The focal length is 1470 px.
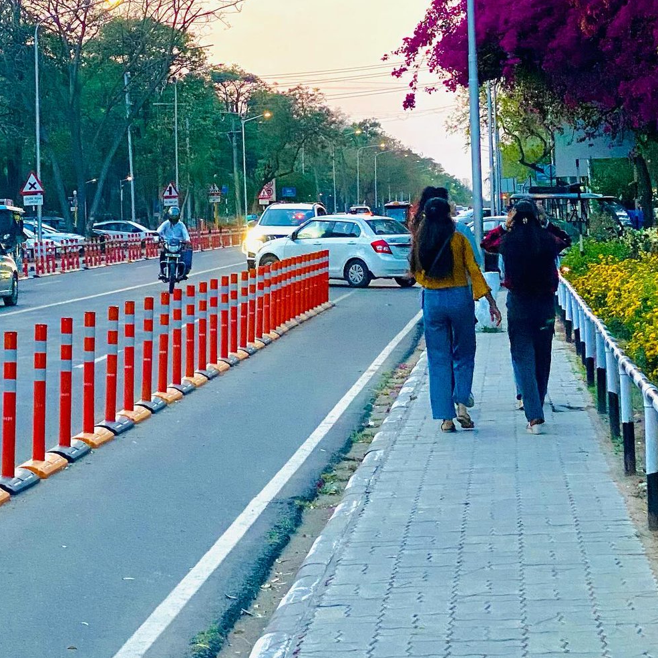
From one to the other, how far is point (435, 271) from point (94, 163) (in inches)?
2577

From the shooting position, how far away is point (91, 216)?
59.7 meters

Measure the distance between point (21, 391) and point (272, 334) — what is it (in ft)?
21.8

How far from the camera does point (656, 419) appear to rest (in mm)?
7389

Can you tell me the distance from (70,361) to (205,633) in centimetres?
490

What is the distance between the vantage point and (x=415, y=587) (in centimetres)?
671

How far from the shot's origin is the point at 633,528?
7.77 metres

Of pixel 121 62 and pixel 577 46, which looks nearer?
pixel 577 46

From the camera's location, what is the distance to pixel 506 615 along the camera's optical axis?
614 centimetres

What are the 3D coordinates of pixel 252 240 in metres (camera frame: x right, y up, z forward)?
(-1.95, 2.26, 37.67)

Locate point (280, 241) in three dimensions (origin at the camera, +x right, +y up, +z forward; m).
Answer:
(-1.11, 2.00, 33.60)

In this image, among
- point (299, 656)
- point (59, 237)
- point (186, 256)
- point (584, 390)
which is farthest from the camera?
point (59, 237)

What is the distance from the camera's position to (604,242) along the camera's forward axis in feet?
77.2

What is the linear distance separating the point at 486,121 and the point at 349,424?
4435 cm

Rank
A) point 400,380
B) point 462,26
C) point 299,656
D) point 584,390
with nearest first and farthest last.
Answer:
point 299,656, point 584,390, point 400,380, point 462,26

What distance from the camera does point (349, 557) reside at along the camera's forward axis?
24.2 feet

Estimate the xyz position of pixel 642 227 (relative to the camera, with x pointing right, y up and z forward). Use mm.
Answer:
(6057, 1963, 28337)

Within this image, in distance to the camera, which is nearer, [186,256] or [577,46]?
[577,46]

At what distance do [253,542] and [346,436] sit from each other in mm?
4011

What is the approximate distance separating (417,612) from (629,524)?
2026 mm

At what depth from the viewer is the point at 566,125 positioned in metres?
30.8

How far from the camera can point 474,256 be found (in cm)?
1130

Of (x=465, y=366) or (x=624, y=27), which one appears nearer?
(x=465, y=366)
